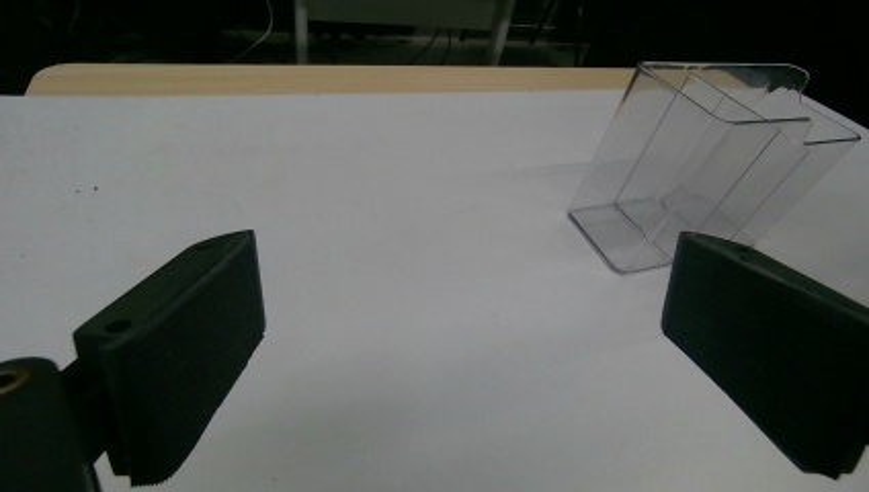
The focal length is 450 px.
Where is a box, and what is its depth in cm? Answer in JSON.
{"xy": [708, 154], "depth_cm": 20.6}
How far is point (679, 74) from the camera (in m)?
0.24
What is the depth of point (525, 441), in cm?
18.4
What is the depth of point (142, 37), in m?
1.57
